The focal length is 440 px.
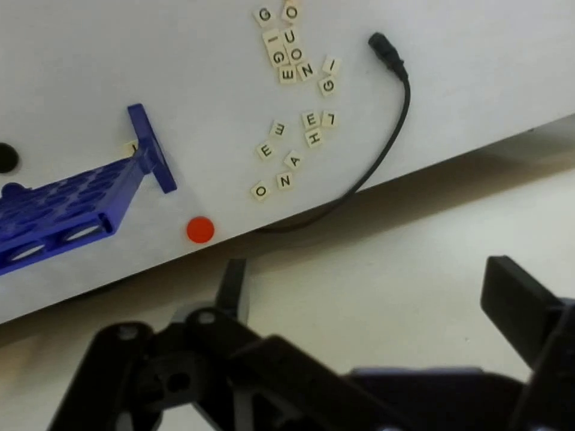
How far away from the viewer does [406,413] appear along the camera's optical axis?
83mm

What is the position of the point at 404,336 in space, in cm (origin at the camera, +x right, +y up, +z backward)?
(10.7, -11.0, -40.1)

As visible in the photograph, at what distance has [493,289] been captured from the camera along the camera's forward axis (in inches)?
6.03

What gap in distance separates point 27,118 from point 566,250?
57.4 centimetres

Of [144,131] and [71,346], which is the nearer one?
[144,131]

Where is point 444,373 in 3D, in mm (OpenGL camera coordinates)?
(34, -35, -96)

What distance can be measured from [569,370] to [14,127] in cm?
51.0

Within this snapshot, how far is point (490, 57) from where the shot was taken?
523 mm

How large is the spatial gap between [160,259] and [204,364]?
435 mm

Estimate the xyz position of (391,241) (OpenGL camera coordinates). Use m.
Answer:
(0.134, -0.034, -0.567)

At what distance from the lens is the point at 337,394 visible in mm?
80

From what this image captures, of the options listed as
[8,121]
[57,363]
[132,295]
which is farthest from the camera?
[132,295]

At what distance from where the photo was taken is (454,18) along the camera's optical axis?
1.637 feet

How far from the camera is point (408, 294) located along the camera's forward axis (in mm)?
458

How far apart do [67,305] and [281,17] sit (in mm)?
482

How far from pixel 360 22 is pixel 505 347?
14.02 inches

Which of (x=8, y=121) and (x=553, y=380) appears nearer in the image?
(x=553, y=380)

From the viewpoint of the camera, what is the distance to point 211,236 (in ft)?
1.711

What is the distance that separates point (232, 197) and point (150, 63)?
0.169 meters

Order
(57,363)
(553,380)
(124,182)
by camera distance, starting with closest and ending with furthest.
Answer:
(553,380) < (124,182) < (57,363)

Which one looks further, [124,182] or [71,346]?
[71,346]

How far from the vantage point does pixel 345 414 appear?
2.91 inches

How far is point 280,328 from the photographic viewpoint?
457mm
